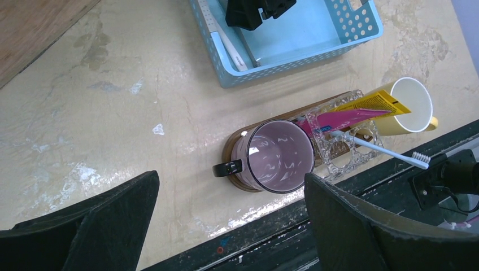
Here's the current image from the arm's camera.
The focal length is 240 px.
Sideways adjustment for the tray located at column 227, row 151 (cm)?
The lateral offset of the tray located at column 227, row 151 from the gripper fingertips is 1.5 centimeters to the left.
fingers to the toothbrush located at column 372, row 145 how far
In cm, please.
The Euclidean distance from the gripper fingertips to the toothbrush located at column 372, row 145 is 26.0 centimeters.
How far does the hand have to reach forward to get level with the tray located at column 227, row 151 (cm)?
The axial distance from the jaws to the tray located at column 227, row 151 is 14.4 centimeters.
